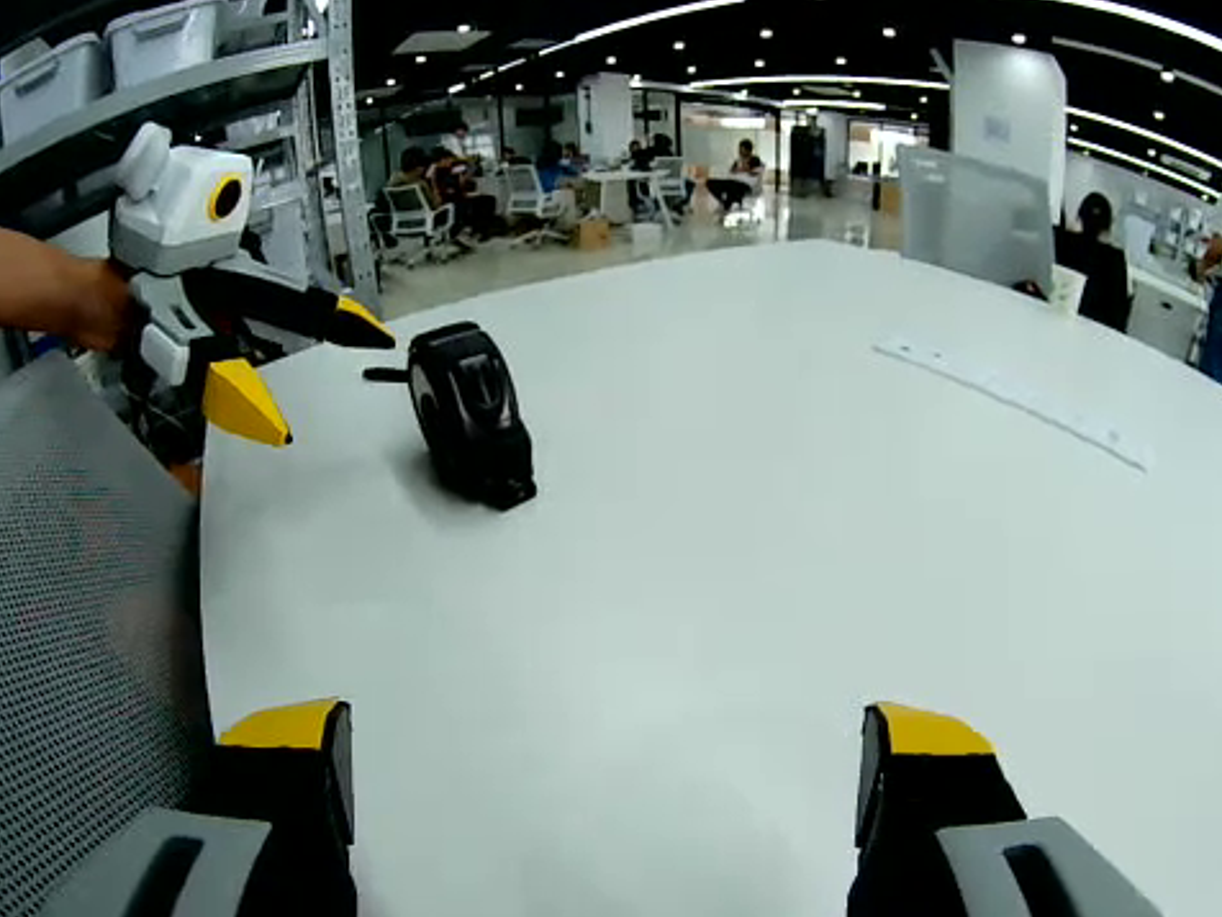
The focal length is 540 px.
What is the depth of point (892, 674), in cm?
18.2
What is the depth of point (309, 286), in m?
0.292
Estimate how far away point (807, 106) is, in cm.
478.5
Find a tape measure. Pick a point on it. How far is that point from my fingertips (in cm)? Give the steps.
Where the fingertips would meet: pixel (623, 690), depth ≈ 12.5 cm
Tape measure: pixel (473, 409), depth ≈ 28.2 cm
Forward = object depth - fingertip depth = 28.2 - 12.5 = 15.7 cm
Right of the fingertips ≈ -7.5 cm
Down from the fingertips ≈ -7.9 cm
Distance = √(forward² + right² + down²) = √(15.7² + (-7.5)² + (-7.9)²) = 19.1 cm
